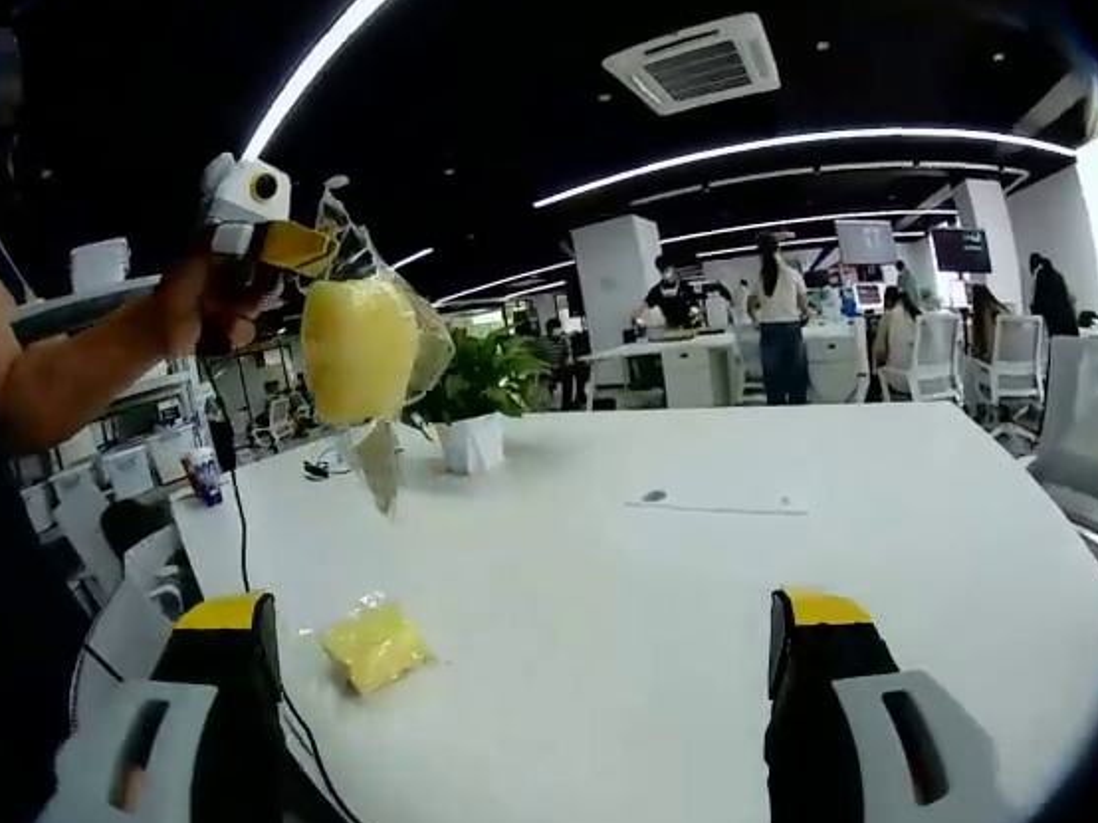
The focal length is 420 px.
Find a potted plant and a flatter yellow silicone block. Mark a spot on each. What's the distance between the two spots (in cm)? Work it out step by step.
Potted plant: at (484, 387), depth ≈ 88.9 cm
Flatter yellow silicone block: at (377, 645), depth ≈ 33.4 cm
Difference across the image ≈ 28.2 cm
Depth difference = 88.9 − 33.4 = 55.5 cm
Total distance = √(difference across the image² + depth difference²) = √(28.2² + 55.5²) = 62.3 cm
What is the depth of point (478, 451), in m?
0.935
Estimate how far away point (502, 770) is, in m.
0.218
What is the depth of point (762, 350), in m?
2.355
